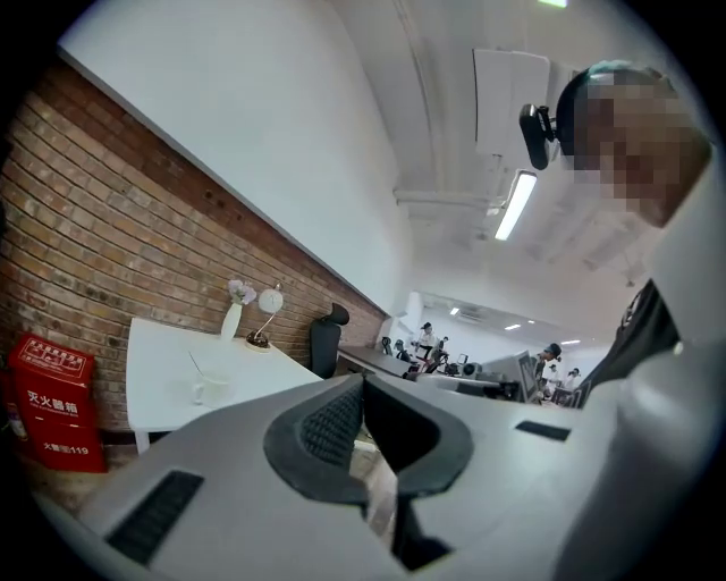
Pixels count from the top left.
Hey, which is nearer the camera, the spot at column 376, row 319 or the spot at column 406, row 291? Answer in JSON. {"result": "spot at column 376, row 319"}
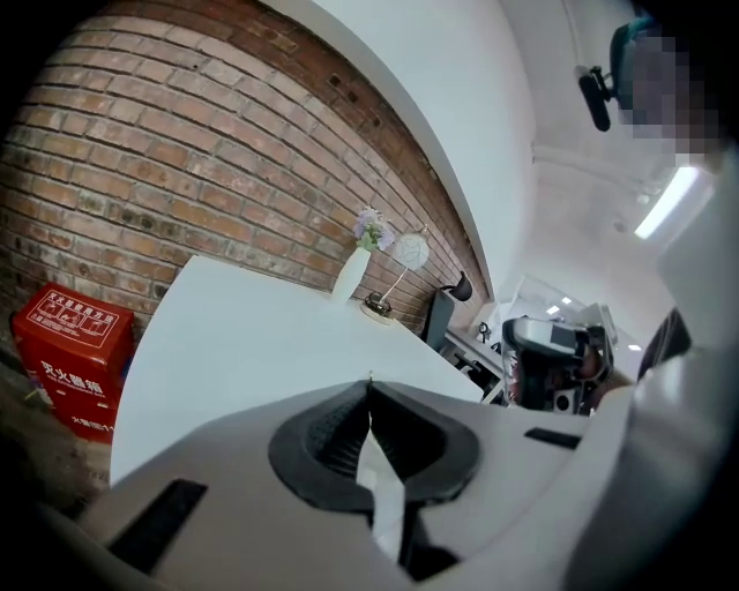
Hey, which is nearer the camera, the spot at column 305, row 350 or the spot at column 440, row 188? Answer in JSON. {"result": "spot at column 305, row 350"}
